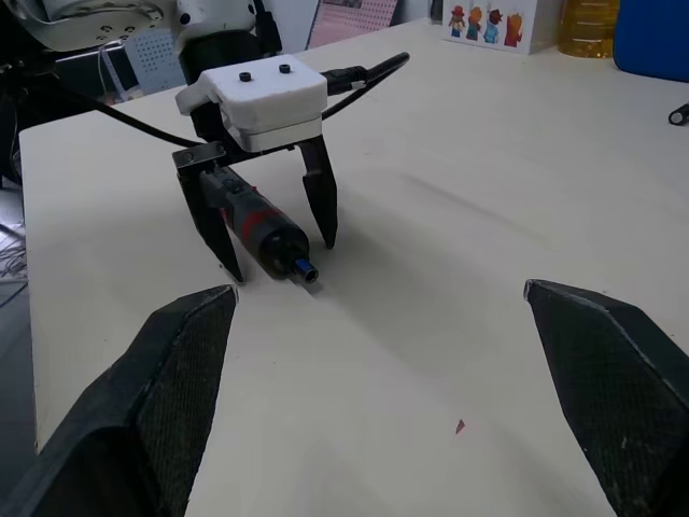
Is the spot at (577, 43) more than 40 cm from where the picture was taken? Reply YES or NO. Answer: YES
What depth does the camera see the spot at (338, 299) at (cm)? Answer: 26.3 cm
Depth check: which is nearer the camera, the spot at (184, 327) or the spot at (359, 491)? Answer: the spot at (184, 327)
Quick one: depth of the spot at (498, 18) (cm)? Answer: 61.1 cm
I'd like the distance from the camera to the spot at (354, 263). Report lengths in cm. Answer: 28.8 cm
